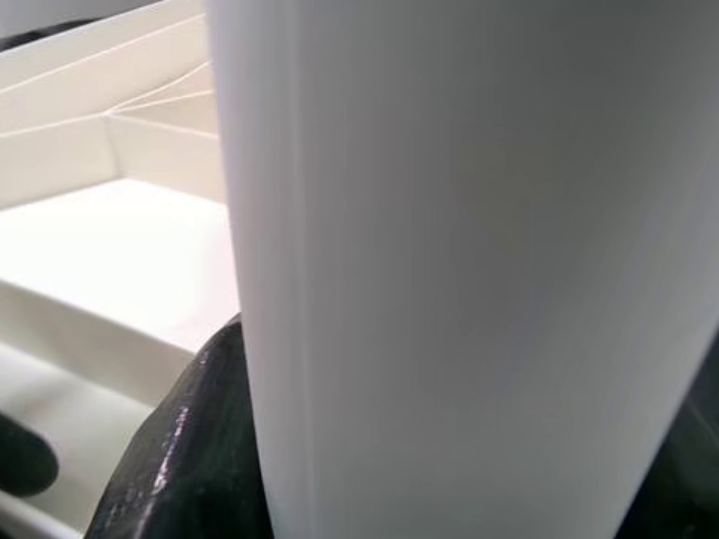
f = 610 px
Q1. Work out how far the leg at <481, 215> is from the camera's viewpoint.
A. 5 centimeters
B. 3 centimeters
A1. A

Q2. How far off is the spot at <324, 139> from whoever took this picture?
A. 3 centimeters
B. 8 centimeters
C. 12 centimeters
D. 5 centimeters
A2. D

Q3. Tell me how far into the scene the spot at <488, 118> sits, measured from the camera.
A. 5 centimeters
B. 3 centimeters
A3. A

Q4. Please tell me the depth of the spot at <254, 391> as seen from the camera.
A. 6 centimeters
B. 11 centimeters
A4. A

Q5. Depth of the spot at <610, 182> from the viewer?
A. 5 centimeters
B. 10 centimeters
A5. A

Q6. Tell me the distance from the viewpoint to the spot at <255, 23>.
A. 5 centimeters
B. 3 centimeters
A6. A

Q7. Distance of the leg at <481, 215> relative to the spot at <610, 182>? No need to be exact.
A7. 1 centimeter.

